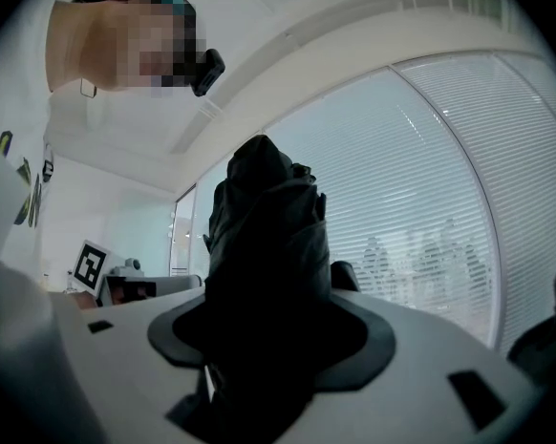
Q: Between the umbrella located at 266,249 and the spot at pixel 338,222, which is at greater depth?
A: spot at pixel 338,222
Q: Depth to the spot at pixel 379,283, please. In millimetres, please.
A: 509
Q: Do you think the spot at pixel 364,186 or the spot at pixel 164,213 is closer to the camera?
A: spot at pixel 364,186
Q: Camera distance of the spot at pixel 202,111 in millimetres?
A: 1662
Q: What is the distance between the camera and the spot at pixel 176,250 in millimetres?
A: 2115
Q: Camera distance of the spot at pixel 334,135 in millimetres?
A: 739
